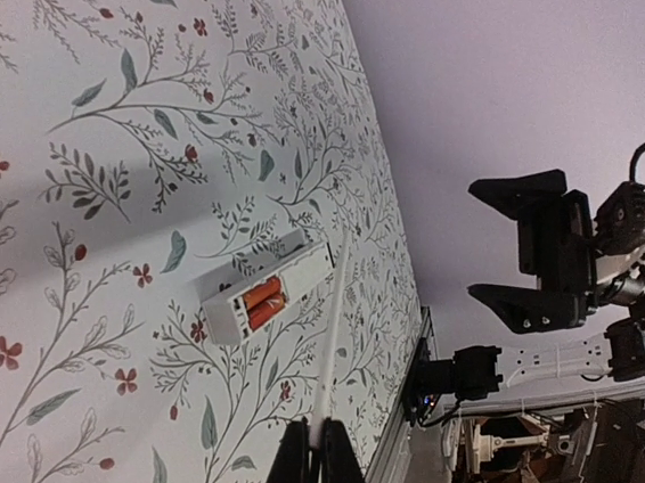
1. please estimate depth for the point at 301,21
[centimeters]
The distance between the lens and the point at 301,21 is 44.5 cm.
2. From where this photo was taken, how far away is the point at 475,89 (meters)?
Measured from the camera, the point at 475,89 is 0.677 m away.
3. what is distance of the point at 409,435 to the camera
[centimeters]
The point at 409,435 has a depth from the camera of 56.6 cm.
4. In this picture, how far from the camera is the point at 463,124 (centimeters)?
Relative to the camera, the point at 463,124 sits at a depth of 70.2 cm.
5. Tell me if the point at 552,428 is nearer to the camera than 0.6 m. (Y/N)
N
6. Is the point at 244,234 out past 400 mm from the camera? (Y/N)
N
